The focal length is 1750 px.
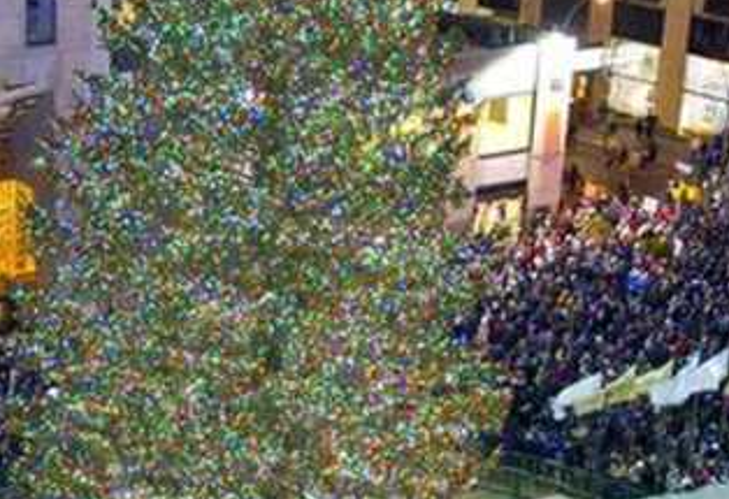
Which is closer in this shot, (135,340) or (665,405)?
(135,340)

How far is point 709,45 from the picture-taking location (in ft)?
214

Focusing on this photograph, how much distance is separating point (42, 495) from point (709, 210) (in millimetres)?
28884

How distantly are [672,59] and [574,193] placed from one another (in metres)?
11.1

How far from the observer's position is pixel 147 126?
78.0ft

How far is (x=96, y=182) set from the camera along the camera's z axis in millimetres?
23845

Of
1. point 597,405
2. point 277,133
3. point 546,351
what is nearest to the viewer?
point 277,133

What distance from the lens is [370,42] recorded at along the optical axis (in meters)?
23.5

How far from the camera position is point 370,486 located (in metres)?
25.1

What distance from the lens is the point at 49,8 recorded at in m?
40.4

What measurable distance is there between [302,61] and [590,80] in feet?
160

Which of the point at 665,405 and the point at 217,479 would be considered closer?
the point at 217,479

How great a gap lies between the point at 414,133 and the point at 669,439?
36.9ft

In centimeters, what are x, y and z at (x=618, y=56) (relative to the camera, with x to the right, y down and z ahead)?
(979, -746, 6894)

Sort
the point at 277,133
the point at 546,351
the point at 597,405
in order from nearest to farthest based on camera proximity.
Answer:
the point at 277,133
the point at 597,405
the point at 546,351

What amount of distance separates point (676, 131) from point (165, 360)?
150ft

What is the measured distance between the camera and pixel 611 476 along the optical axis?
31.7 m

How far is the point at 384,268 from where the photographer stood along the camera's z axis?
79.2 feet

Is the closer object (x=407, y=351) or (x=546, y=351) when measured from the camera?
(x=407, y=351)

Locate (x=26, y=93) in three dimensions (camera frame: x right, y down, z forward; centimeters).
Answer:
(-805, -372, 4120)

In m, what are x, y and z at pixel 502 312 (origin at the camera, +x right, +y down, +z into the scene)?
(3.00, 1.37, 38.69)

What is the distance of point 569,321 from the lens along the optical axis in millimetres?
38094

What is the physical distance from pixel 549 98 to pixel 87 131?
2915 centimetres
